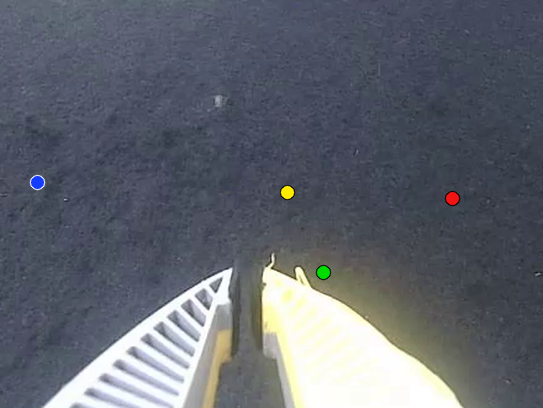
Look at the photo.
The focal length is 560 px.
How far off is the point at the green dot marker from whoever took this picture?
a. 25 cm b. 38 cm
a.
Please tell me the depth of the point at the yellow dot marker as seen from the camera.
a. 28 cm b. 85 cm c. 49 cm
a.
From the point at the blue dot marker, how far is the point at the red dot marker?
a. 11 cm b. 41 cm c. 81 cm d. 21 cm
d.
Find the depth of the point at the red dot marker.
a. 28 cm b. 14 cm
a.
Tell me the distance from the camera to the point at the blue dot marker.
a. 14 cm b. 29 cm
b.
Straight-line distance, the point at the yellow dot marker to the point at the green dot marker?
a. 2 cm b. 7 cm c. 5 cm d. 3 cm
c.
